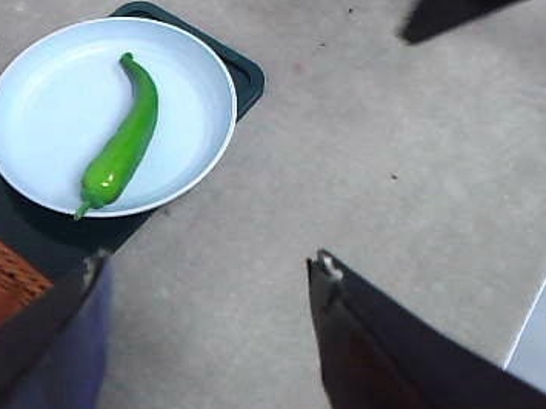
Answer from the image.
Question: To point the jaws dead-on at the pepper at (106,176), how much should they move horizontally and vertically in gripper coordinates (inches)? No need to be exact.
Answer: 3 in to the left, 5 in down

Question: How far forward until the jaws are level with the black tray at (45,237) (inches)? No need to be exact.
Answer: 14 in

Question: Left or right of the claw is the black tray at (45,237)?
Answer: left

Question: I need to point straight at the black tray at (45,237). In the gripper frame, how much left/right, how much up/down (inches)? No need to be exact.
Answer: 5 in to the left, 7 in down

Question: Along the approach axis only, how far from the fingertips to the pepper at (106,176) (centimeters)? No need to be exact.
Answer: 36 cm

